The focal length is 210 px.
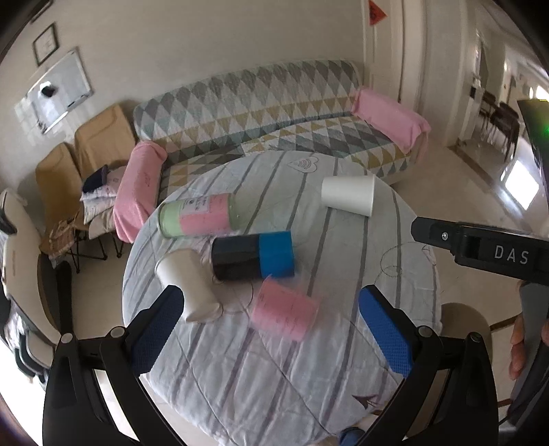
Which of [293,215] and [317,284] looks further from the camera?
[293,215]

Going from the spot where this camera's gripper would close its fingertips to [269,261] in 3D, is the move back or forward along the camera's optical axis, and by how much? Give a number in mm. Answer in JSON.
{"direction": "forward", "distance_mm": 122}

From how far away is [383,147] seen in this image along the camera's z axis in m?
1.02

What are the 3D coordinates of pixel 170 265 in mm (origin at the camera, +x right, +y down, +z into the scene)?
(-133, 54, 257)

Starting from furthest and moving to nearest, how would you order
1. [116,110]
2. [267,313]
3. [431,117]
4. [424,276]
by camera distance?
[431,117] > [116,110] > [424,276] > [267,313]

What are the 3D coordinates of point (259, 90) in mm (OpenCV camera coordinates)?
(-64, -839, 1119)

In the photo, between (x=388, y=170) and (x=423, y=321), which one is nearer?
(x=423, y=321)

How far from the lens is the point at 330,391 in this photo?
188 millimetres

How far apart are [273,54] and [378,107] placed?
0.80 meters

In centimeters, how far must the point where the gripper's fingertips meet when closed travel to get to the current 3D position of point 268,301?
9.7

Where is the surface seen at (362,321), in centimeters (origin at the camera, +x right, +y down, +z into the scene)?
(12.2, 12.6, 23.7)

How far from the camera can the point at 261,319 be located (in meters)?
0.21

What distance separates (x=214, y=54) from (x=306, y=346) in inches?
60.01

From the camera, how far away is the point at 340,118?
1296mm

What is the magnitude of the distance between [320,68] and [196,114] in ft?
2.95

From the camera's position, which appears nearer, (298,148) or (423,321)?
(423,321)

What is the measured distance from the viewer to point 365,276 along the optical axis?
0.28m

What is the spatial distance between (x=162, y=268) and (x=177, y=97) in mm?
1215

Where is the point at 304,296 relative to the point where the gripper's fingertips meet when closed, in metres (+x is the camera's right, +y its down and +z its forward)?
(0.040, 0.045, 0.099)

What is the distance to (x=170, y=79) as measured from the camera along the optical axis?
1.02 m

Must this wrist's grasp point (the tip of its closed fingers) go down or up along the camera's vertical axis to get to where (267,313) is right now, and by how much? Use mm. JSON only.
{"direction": "down", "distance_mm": 58}

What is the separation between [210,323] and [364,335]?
0.21m

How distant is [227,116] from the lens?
1.16m

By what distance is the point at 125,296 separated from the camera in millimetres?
302

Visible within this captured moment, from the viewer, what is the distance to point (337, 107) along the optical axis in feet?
4.22

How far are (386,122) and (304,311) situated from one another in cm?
135.7

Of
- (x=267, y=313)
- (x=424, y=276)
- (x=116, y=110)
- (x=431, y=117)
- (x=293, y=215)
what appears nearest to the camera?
(x=267, y=313)
